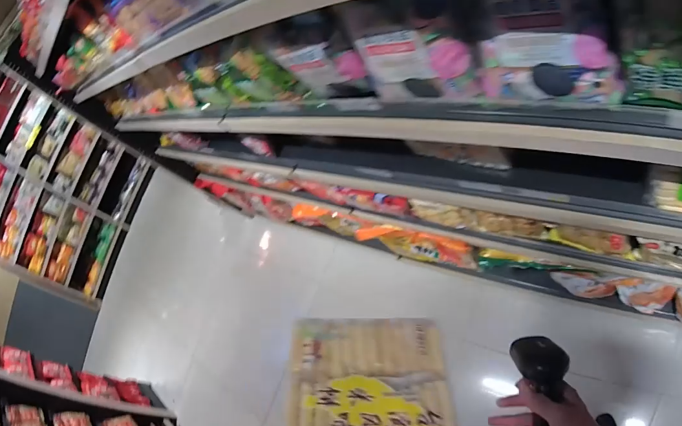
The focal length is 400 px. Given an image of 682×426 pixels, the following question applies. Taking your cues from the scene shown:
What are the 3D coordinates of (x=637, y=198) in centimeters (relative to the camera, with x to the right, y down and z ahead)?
(50.5, -1.6, 54.3)

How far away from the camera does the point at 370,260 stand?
180.5 cm

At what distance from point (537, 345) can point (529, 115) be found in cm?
29.5

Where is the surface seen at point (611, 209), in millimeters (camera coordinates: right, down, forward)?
(486, 1, 599)

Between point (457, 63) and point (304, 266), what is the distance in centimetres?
184.7

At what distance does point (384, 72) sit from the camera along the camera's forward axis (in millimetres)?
503

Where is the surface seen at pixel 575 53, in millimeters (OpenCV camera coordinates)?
(239, -161, 332)

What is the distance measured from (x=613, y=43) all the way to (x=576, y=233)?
62.7 centimetres

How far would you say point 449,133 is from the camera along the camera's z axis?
2.366 ft

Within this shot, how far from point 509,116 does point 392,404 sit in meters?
0.398

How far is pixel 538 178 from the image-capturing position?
69.5 cm

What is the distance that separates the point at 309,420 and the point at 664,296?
1.039 meters

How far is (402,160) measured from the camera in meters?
0.903

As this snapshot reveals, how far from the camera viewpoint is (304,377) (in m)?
0.458

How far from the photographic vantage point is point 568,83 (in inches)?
14.43

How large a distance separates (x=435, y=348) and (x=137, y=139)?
180.0 centimetres

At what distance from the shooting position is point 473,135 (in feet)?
2.213

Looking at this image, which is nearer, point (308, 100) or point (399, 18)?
point (399, 18)

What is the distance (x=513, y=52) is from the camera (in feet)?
1.218
